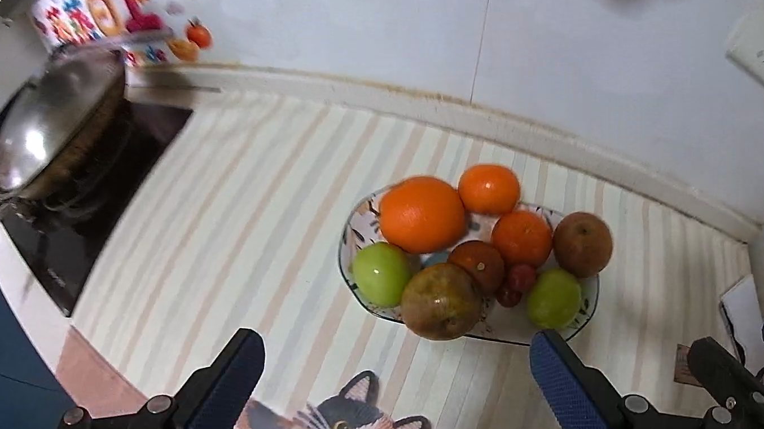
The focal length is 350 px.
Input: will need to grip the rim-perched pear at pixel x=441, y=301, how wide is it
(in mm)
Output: about 66 mm
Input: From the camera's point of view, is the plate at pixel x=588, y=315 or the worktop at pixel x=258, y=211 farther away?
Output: the worktop
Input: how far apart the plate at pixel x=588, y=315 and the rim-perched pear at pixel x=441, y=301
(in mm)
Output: about 171 mm
